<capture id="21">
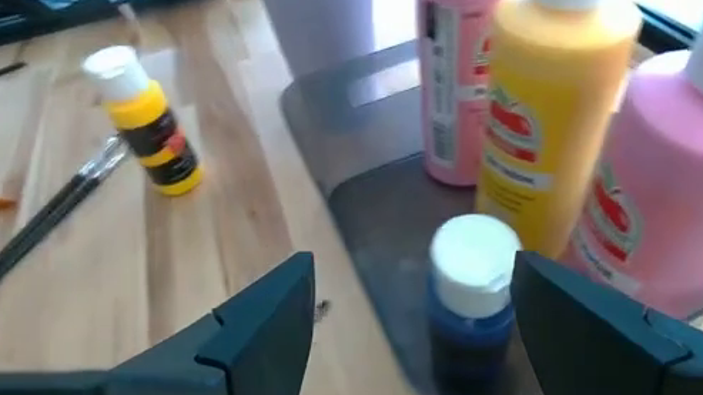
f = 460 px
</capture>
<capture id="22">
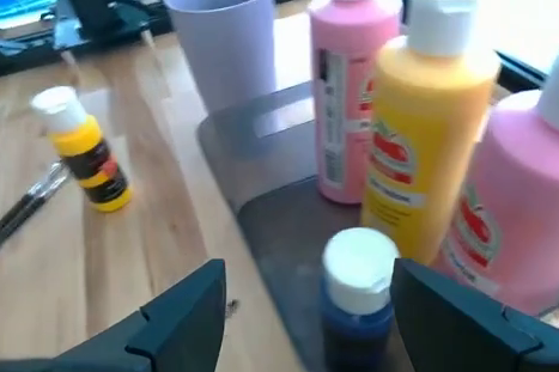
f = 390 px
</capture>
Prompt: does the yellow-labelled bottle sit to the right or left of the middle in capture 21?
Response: left

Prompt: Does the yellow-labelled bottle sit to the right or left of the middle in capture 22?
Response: left

